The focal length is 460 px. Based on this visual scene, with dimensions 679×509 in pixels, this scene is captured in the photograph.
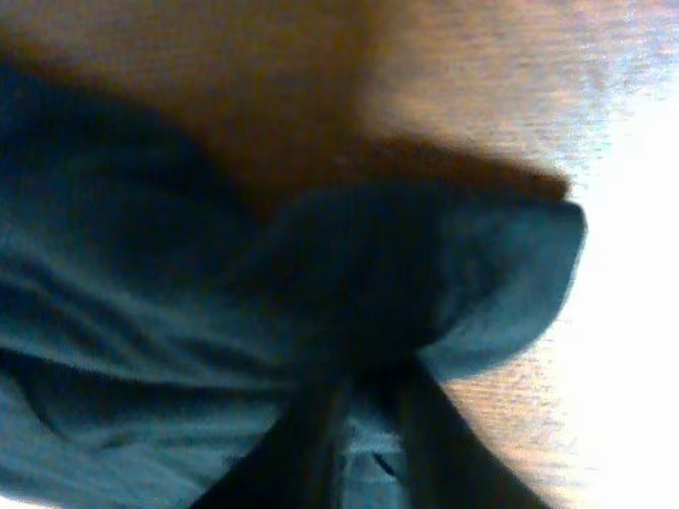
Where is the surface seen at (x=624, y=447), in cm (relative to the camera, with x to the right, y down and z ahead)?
(7.5, 5.1, 11.5)

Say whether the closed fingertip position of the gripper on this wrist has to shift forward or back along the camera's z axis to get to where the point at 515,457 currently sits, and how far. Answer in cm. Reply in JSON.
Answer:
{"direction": "forward", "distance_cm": 3.5}

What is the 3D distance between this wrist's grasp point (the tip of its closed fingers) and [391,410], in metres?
0.006

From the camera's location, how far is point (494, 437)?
12.6cm

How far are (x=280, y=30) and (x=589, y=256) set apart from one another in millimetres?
67

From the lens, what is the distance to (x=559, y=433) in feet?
0.387

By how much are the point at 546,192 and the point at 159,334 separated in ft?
0.275

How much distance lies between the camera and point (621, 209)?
7.6 cm

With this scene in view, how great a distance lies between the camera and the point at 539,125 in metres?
0.070

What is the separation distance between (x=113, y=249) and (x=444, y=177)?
0.066m

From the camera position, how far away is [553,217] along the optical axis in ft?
0.255

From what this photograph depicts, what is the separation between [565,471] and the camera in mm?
129

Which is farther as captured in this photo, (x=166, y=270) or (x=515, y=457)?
(x=515, y=457)

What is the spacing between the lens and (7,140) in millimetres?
96

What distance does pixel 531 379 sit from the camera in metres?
0.108

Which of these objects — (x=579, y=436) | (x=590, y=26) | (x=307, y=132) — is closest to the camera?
(x=590, y=26)

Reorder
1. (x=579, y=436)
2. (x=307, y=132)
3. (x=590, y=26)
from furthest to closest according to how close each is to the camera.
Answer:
1. (x=579, y=436)
2. (x=307, y=132)
3. (x=590, y=26)

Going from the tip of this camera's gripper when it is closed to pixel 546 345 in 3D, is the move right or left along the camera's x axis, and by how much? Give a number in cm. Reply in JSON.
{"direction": "right", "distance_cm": 4.0}

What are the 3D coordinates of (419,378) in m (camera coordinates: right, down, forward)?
(0.013, 0.021, 0.076)

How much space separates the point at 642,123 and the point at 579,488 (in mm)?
114

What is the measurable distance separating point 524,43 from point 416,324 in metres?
0.052

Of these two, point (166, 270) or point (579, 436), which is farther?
point (579, 436)

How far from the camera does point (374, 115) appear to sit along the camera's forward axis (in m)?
0.077

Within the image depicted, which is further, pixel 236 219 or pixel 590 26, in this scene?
pixel 236 219

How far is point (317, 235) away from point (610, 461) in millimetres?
105

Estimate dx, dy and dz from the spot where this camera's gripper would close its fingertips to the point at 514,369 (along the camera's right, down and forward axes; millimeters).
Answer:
(35, -7, 12)

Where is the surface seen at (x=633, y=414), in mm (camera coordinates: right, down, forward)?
(72, 39, 107)
